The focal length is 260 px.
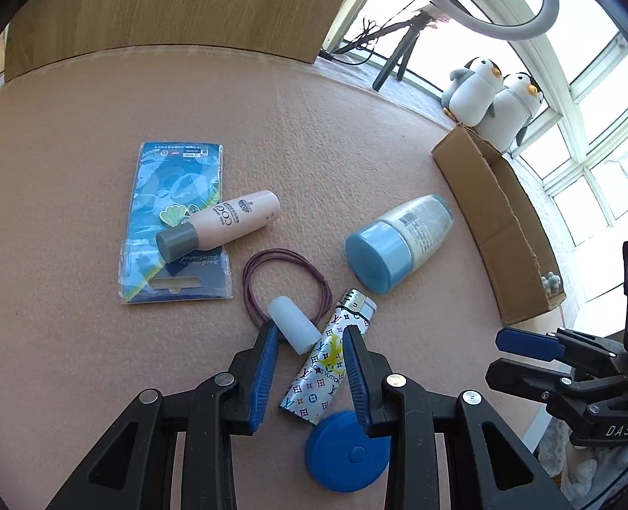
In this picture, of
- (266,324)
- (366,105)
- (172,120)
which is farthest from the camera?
(366,105)

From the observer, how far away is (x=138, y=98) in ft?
0.525

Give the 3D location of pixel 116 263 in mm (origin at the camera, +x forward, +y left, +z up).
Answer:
(107, 105, -4)

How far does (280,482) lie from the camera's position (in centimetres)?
9.2

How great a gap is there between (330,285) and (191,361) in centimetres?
9.2

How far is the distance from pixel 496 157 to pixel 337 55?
341mm

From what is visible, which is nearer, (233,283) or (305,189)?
(233,283)

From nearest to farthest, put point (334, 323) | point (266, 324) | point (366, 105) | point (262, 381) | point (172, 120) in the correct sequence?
point (262, 381), point (266, 324), point (334, 323), point (172, 120), point (366, 105)

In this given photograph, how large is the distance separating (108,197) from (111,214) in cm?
1.4

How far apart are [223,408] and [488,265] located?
293 mm

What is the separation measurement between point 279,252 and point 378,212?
0.098 meters

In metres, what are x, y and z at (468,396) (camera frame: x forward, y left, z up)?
(0.064, -0.051, -0.046)

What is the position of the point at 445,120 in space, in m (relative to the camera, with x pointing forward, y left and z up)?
(0.473, -0.301, 0.309)

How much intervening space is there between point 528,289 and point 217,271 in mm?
282

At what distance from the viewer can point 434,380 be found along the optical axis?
0.513ft

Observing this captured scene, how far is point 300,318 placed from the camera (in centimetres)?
11.9

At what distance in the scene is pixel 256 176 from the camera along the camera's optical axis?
17.0 centimetres

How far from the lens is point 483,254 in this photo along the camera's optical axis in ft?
0.826

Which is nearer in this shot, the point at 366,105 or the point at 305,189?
the point at 305,189

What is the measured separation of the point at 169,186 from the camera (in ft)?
0.436

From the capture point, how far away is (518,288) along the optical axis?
20.9 centimetres

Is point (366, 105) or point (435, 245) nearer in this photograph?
point (435, 245)

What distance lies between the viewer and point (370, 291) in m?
0.167
